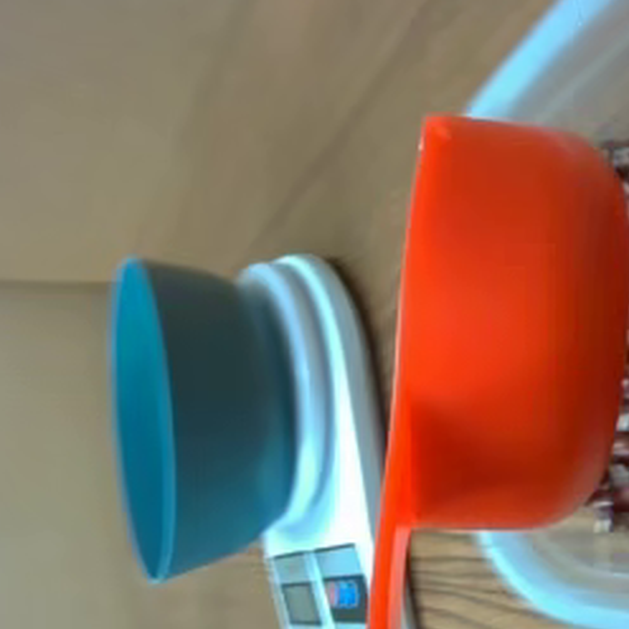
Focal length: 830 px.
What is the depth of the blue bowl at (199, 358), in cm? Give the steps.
Real size ~ 13.7 cm
Edge pixels: (194, 273), (214, 559)
Apparent size = sqrt((214 - 194)**2 + (559 - 273)**2) = 287 px
Distance from the camera = focal length * real size / apparent size = 830 * 13.7 / 287 = 39.6 cm
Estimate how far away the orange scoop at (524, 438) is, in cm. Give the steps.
Real size ~ 2.8 cm
Edge pixels: (392, 426), (606, 447)
Apparent size = sqrt((606 - 392)**2 + (447 - 426)**2) = 215 px
Distance from the camera = focal length * real size / apparent size = 830 * 2.8 / 215 = 10.8 cm
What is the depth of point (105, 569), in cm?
113.1
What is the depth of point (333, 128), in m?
0.443
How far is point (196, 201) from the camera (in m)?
0.714
